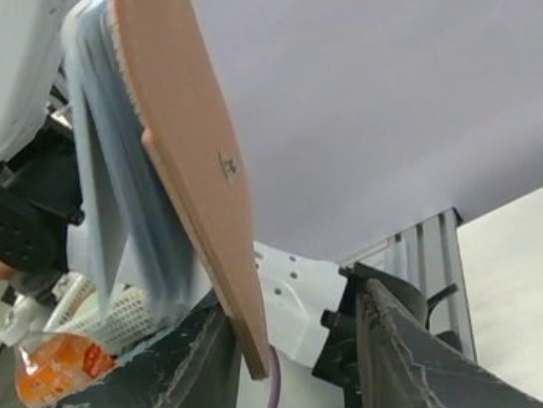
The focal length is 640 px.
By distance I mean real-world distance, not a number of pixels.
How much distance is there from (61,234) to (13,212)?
0.033m

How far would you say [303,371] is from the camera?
67.8 centimetres

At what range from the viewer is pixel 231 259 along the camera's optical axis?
129 mm

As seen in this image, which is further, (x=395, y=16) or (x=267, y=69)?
(x=267, y=69)

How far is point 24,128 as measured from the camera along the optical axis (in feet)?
1.391

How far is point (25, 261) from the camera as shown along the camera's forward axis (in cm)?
45.2

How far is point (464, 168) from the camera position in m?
0.722

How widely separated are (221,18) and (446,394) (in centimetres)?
64.5

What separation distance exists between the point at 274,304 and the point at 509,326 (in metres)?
0.232

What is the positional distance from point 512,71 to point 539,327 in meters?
0.281

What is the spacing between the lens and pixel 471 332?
1.853 ft

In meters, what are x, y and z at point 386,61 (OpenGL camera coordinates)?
(0.123, 0.152, -0.675)

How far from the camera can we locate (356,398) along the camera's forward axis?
0.443 meters

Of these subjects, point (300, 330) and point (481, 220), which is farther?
point (481, 220)

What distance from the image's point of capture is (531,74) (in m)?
0.653

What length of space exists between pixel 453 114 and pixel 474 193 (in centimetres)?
10.4

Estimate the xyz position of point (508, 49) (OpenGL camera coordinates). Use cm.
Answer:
(24.5, 15.9, -64.5)

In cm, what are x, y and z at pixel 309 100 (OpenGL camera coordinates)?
(4.4, 11.5, -71.2)

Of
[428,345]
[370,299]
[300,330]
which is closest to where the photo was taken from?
[428,345]

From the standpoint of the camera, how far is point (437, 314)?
60.7 cm

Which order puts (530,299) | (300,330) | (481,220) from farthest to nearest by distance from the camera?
(481,220)
(530,299)
(300,330)
